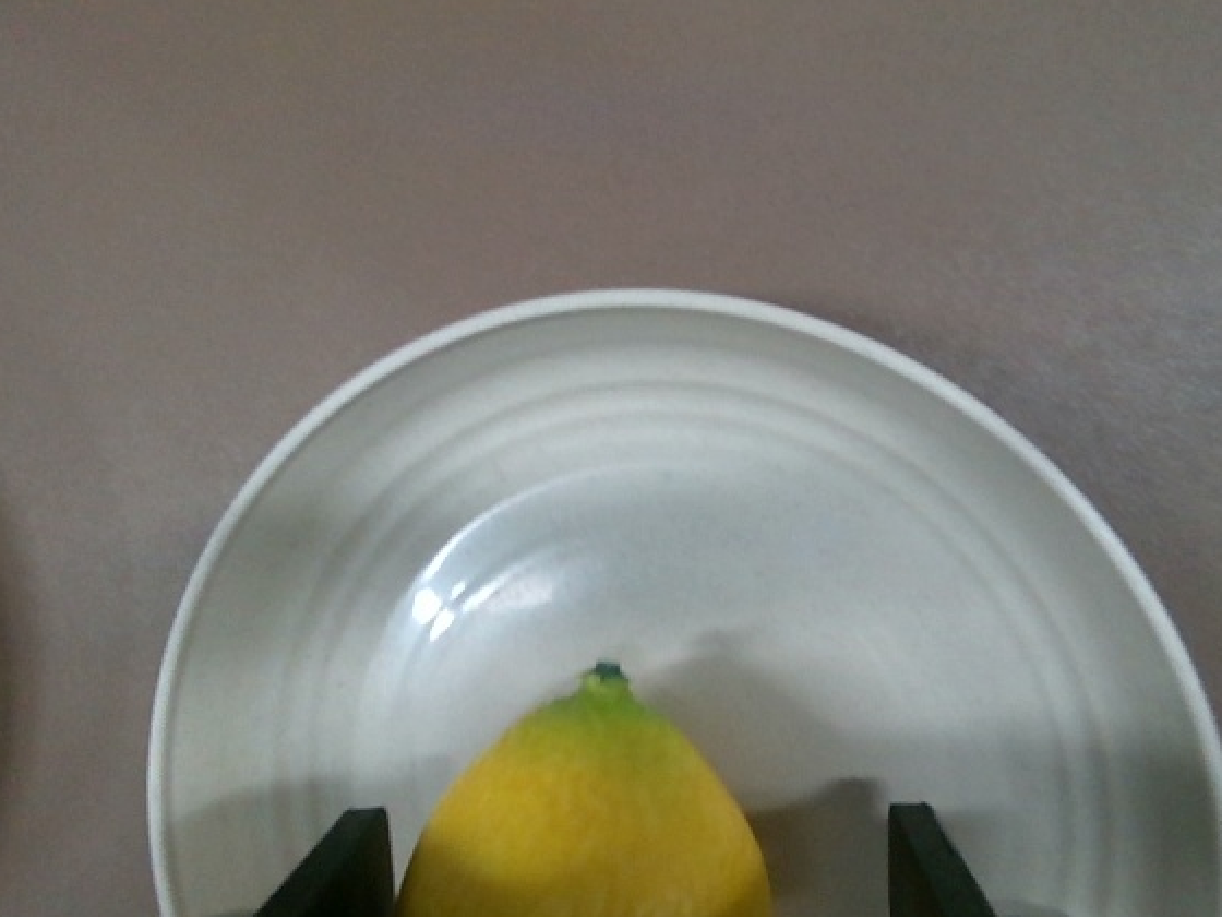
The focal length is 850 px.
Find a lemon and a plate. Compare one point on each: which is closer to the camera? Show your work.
Lemon: pixel (588, 885), depth ≈ 11.6 cm
Plate: pixel (719, 494), depth ≈ 15.8 cm
Compare the depths: 11.6 < 15.8
Closer: lemon
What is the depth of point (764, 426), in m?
0.153
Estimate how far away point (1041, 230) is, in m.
0.154
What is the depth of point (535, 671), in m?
0.168
